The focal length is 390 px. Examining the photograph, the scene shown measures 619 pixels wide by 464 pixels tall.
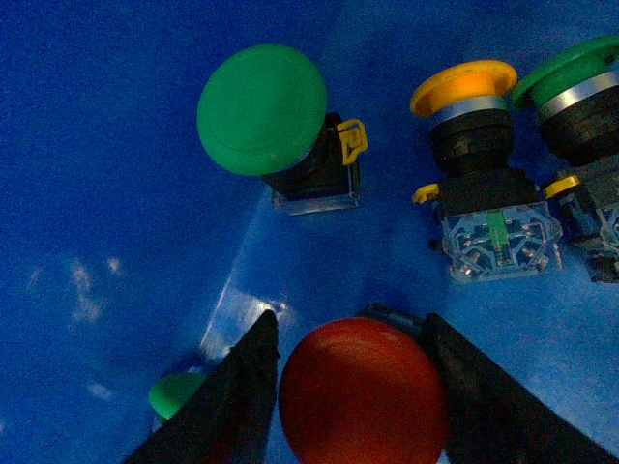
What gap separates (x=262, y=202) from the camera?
191 millimetres

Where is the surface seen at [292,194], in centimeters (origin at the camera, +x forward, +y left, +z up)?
(14.9, 0.6, 1.6)

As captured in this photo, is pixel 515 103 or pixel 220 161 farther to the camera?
pixel 515 103

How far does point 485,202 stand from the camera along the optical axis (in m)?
0.132

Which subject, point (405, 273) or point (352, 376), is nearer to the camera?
point (352, 376)

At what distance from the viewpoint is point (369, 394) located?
0.080 meters

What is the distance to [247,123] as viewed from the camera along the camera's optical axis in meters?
0.103

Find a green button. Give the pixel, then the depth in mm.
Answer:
[262, 108], 103 mm

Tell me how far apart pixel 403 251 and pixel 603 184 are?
0.074 metres

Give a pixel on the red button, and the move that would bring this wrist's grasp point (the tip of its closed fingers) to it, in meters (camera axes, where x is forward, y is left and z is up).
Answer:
(363, 396), offset (-0.022, -0.002, -0.012)

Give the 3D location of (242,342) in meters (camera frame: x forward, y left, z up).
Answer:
(0.081, 0.014, -0.022)

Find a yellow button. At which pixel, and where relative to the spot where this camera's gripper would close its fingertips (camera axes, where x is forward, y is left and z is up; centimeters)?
[464, 92], offset (3.4, -4.6, 7.3)

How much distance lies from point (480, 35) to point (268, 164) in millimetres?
140

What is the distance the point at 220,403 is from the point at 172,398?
10.0 centimetres

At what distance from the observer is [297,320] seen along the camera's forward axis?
0.172 metres

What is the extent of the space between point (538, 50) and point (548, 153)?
47 mm

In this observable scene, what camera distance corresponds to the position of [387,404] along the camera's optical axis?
7.9 centimetres

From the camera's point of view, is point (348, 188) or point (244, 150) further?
point (348, 188)

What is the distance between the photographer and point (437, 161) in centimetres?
14.6

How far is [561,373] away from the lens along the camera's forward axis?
14.4cm
